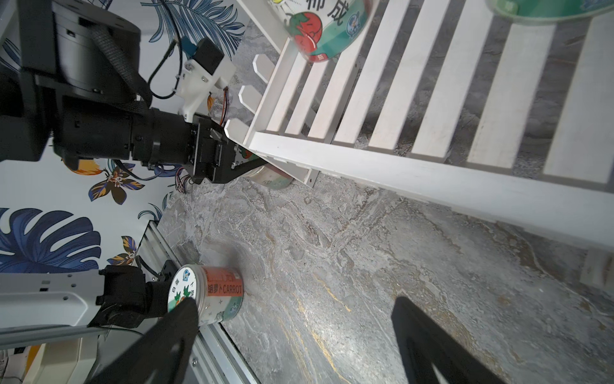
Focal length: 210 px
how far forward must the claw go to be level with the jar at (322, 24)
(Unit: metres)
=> The jar at (322, 24): 0.168 m.
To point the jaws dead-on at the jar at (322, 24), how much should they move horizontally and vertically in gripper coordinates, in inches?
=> Move the gripper 0.8 in to the right and 4.9 in up.
